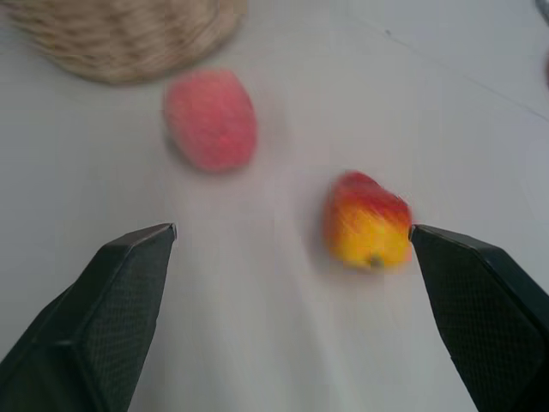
Of the spot at (x=540, y=104) and the spot at (x=345, y=371), the shallower in depth is the spot at (x=345, y=371).
The real-world distance between the spot at (x=226, y=365) and the spot at (x=280, y=288) is approximately 5.5 cm.
Straight-line distance, the spot at (x=279, y=275) to the spot at (x=540, y=104): 27.7 cm.
The spot at (x=254, y=252) appears at a camera distance of 22.4 cm.
The distance from the spot at (x=470, y=327) to the spot at (x=345, y=371) is 13.8 cm.
In this photo, of the spot at (x=470, y=327) and the spot at (x=280, y=288), the one closer to the camera is the spot at (x=470, y=327).
The camera's distance to the spot at (x=279, y=275) comes out to 21.8 cm.
In this image, the depth of the spot at (x=226, y=365) is roughly 19.2 cm.
